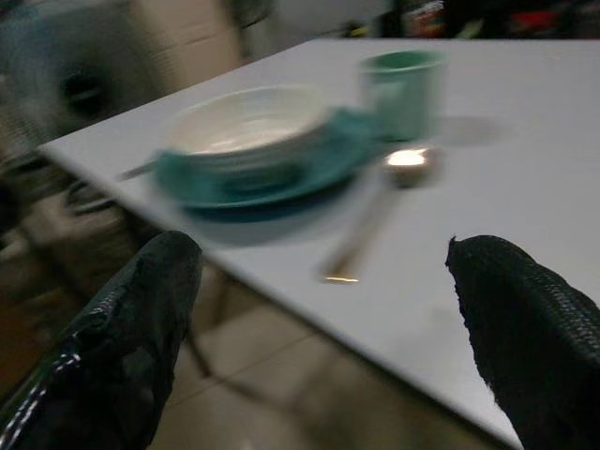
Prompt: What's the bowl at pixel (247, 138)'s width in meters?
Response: Approximately 0.137 m.

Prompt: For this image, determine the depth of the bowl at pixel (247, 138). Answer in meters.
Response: It's roughly 0.377 m from the lens.

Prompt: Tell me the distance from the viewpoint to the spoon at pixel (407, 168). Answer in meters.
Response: Somewhere near 0.326 m.

